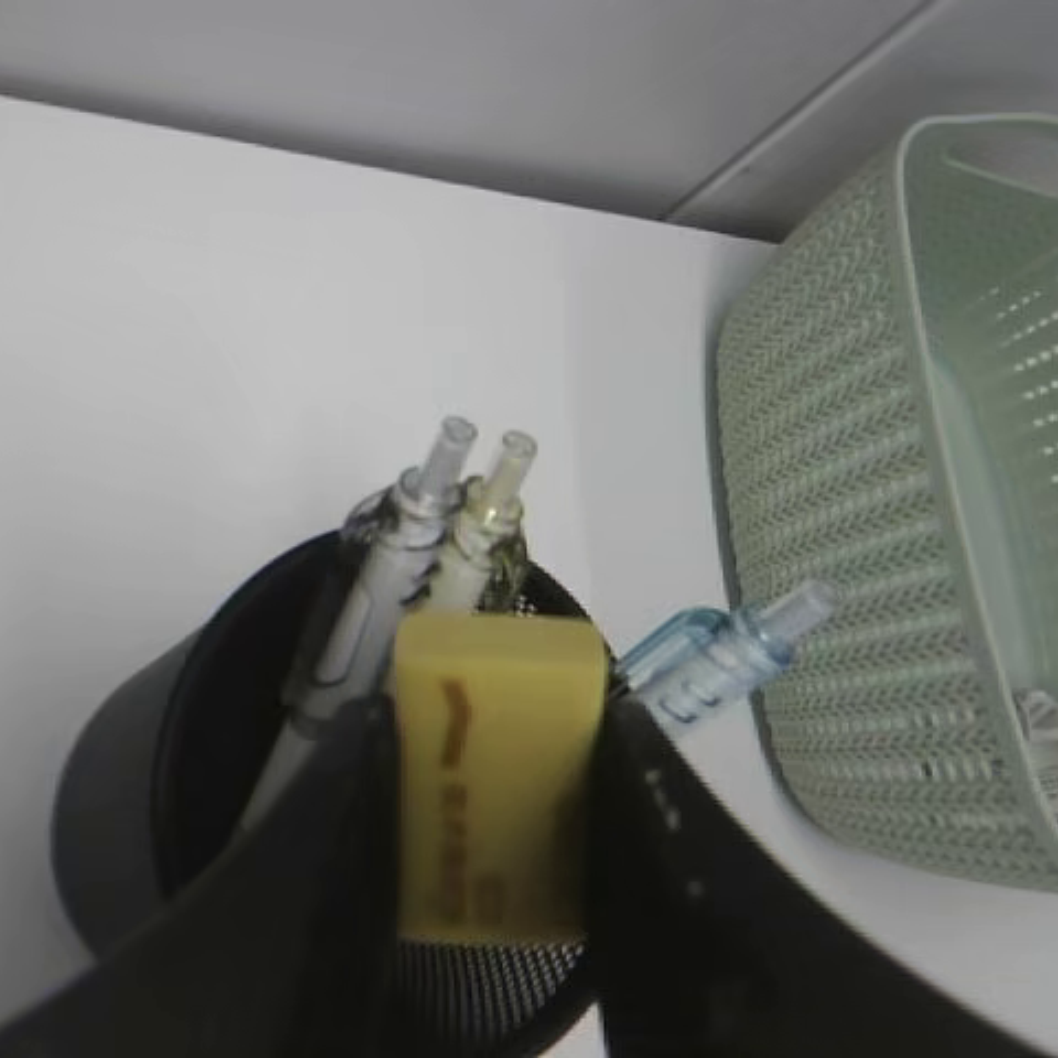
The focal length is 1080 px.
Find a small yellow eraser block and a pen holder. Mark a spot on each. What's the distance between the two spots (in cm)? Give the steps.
Small yellow eraser block: pixel (499, 695), depth ≈ 10.8 cm
Pen holder: pixel (166, 761), depth ≈ 14.6 cm
Offset in the image plane ≈ 4.6 cm
Depth offset = 14.6 − 10.8 = 3.8 cm
Straight-line distance = √(offset in the image plane² + depth offset²) = √(4.6² + 3.8²) = 6.0 cm
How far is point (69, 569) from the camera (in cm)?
24.2
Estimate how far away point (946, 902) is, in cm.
33.0
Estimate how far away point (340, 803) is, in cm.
9.3
